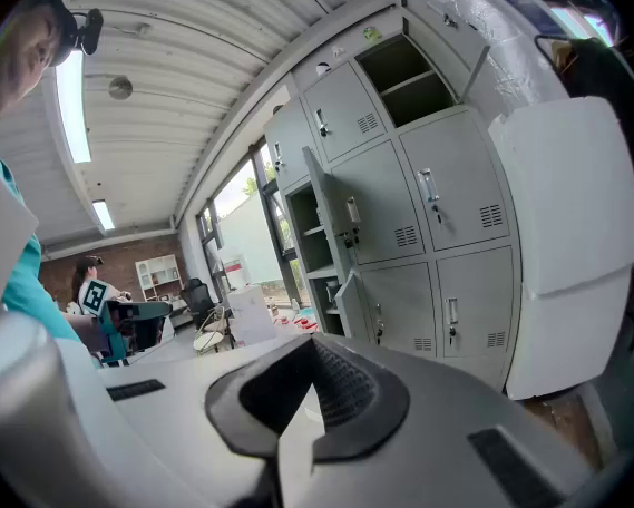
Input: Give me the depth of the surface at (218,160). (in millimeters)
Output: About 2019 mm.
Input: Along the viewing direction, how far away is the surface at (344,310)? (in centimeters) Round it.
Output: About 48 cm.
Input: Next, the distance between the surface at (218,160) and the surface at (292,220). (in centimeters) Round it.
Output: About 208 cm.
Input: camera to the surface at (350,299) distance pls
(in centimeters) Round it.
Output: About 57 cm.
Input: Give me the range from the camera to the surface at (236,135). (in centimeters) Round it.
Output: About 168 cm.
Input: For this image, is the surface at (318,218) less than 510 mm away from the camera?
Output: No.
